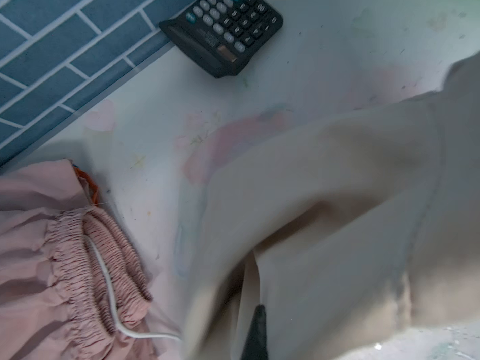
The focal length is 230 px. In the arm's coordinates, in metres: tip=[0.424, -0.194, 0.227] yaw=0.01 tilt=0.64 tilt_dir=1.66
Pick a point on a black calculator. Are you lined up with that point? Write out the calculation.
Black calculator: at (229, 26)
Going straight down, the gripper lands at: (274, 250)
Gap right in the picture ≈ -0.062 m
Gap up in the picture ≈ 0.299 m
Picture right, in the arm's axes = (cos(yaw), sin(yaw)) = (cos(0.01), sin(0.01)) = (1.000, 0.010)
Picture up, in the arm's axes = (-sin(yaw), cos(yaw)) = (-0.010, 1.000)
Move = gap right × picture right + gap up × picture up = -0.062 × (1.000, 0.010) + 0.299 × (-0.010, 1.000) = (-0.065, 0.298) m
New position = tip + move = (0.424, -0.194) + (-0.065, 0.298) = (0.359, 0.104) m
Distance to move = √((-0.065)² + 0.298²) = 0.305 m
Lined up (within 0.02 m)? 0.305 ≥ 0.02, so no
